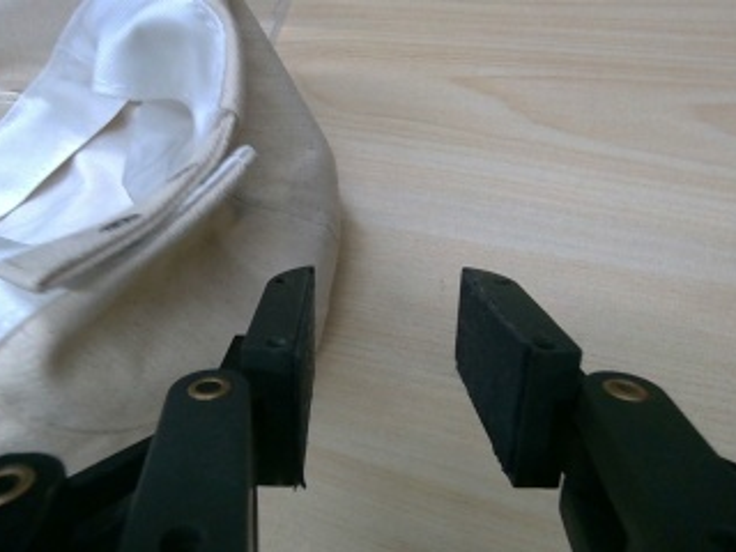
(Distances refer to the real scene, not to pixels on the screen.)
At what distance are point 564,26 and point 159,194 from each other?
0.589ft

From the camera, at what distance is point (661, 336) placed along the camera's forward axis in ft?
0.521

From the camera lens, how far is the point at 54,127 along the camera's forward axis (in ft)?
0.666

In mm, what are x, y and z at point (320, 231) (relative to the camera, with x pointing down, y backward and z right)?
(-14, -157, -15)

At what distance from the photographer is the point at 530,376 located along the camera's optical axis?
0.075m

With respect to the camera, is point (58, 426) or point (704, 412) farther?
point (704, 412)

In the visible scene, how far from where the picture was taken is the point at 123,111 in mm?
207

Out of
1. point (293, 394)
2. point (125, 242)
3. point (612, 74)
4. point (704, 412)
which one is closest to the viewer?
point (293, 394)

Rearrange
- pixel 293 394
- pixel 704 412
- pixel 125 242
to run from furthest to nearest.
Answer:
1. pixel 704 412
2. pixel 125 242
3. pixel 293 394

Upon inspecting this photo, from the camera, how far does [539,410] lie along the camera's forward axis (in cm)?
7.6

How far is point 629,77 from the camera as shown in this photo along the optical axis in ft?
0.625

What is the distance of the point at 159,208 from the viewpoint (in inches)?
3.86

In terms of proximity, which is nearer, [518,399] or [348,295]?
[518,399]

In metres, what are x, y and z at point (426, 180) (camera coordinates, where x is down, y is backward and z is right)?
(-0.036, -0.190, 0.022)

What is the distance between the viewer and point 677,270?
16.5 cm

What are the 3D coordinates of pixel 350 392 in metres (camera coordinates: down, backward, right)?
(0.039, -0.169, -0.006)

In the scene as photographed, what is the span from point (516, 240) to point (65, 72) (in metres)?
0.191

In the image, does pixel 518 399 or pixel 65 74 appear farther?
pixel 65 74

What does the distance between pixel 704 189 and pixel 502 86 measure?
80 millimetres

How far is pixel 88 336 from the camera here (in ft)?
0.269

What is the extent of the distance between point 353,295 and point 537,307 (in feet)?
0.323

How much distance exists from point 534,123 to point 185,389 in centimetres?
16.8

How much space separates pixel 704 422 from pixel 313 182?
135 millimetres
